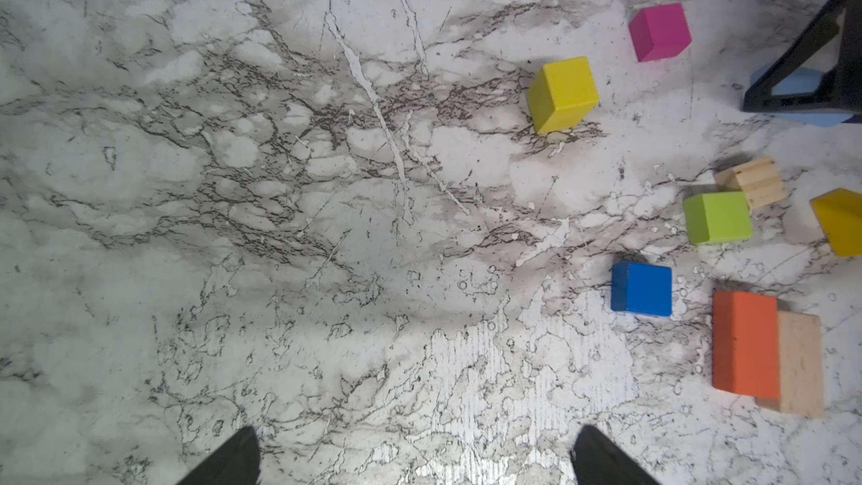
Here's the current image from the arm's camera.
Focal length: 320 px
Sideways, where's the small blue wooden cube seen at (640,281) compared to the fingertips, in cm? Right by 14.5 cm
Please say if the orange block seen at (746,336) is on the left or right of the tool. Right
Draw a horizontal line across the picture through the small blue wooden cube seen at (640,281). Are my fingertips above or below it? Below
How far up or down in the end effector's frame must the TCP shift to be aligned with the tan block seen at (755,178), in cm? Up by 3.7 cm
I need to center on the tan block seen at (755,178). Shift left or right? Right
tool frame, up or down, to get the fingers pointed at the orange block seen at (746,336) Down
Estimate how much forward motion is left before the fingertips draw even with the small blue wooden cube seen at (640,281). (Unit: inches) Around 4.5 in
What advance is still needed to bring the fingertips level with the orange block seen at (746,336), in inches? Around 3.9 in
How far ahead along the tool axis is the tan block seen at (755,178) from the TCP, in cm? Around 15.5 cm
